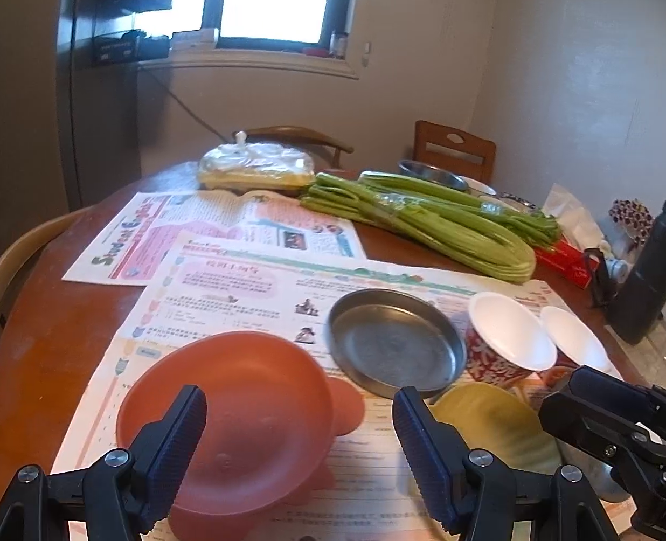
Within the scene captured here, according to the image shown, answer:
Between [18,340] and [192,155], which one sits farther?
[192,155]

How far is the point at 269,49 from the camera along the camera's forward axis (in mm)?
1175

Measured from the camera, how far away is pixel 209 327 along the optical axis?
0.934 ft

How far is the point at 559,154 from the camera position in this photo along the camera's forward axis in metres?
0.99

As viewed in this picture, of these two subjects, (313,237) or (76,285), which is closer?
(76,285)

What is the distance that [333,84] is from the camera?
126.7 cm

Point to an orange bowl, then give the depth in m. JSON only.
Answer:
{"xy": [234, 420], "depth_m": 0.208}

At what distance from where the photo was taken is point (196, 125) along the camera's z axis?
1.23 m

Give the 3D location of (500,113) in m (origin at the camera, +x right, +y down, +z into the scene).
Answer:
(0.774, -0.732, 1.267)

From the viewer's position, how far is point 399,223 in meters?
0.51

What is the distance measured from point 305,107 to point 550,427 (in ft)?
4.70

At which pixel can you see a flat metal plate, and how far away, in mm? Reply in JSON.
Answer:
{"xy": [395, 345], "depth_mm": 315}

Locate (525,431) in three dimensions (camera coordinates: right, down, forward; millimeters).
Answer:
(170, 132, 227)

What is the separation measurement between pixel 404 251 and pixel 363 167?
110.4 cm

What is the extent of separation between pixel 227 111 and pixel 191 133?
17.7 centimetres

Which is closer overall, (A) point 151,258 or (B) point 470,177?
(A) point 151,258

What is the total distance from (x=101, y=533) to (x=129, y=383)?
0.21 metres

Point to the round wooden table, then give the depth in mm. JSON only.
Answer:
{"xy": [40, 366], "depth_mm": 198}

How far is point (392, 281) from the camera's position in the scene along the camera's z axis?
0.41 meters

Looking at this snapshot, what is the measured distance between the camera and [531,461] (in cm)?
20.6

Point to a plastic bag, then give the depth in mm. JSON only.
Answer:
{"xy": [255, 167], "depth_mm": 549}

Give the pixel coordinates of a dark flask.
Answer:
(654, 280)
